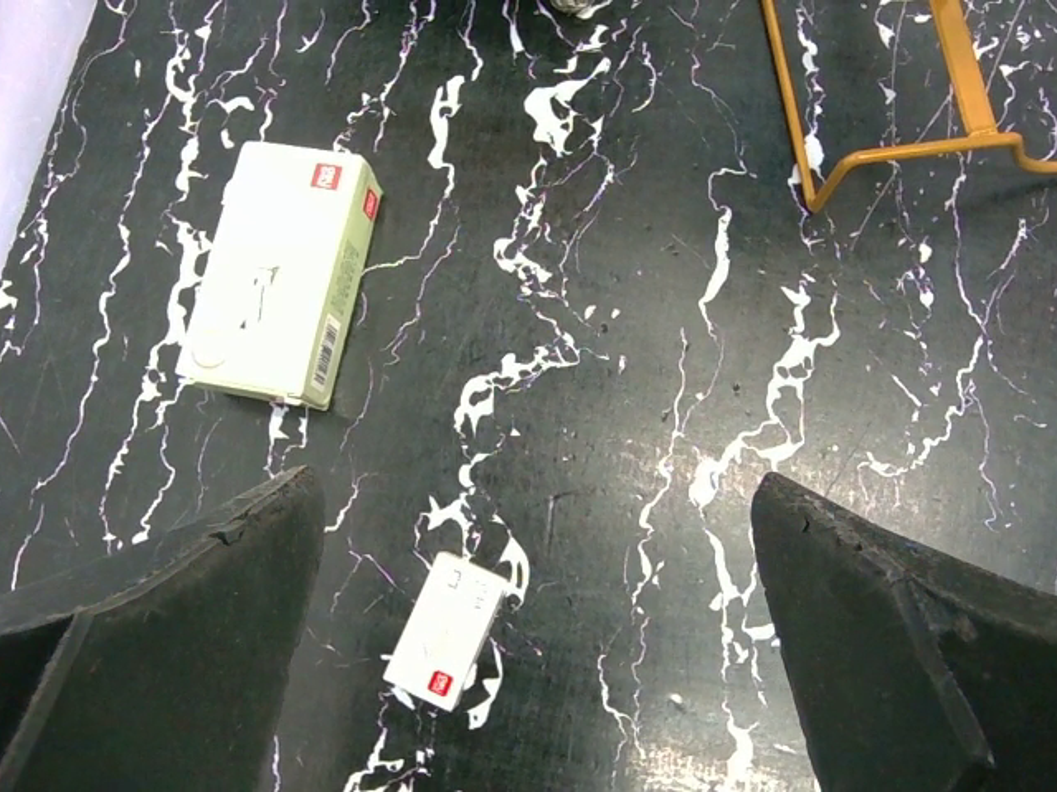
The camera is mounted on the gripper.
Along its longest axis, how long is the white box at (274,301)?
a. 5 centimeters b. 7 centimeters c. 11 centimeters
c
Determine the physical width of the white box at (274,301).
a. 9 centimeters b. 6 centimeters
b
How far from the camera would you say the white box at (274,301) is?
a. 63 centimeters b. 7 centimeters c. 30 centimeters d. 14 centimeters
c
